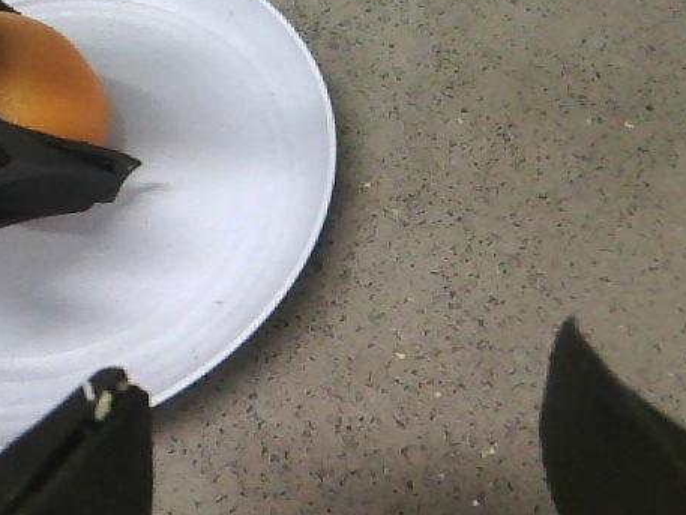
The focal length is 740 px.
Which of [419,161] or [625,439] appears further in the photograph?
[419,161]

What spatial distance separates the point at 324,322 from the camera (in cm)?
27.3

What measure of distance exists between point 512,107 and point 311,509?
18.7 cm

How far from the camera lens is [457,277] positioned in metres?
0.28

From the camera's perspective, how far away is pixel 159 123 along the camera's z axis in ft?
1.02

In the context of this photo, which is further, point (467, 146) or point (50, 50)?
point (467, 146)

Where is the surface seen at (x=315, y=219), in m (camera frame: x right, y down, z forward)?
(-0.010, -0.013, 0.260)

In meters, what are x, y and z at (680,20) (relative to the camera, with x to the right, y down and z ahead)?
(0.161, -0.113, 0.353)

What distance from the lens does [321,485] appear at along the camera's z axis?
24.7 cm

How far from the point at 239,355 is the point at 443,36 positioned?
0.18m

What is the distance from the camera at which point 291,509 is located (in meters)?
0.24

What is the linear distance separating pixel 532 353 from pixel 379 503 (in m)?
0.08

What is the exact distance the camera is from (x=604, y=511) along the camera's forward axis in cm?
9.6

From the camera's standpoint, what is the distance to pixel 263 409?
25.8cm

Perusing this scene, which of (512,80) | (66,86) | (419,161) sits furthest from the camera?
(512,80)

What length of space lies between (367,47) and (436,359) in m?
0.15

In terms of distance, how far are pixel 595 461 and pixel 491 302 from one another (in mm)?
184

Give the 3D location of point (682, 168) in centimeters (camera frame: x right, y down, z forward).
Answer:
(14.2, -3.7, 31.3)

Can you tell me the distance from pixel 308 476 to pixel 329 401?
0.03 metres

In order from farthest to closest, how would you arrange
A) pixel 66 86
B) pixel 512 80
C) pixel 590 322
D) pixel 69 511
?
pixel 512 80 → pixel 590 322 → pixel 66 86 → pixel 69 511

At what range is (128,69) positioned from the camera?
0.32m

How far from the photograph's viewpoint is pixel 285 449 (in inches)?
9.90

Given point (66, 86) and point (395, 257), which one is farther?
point (395, 257)
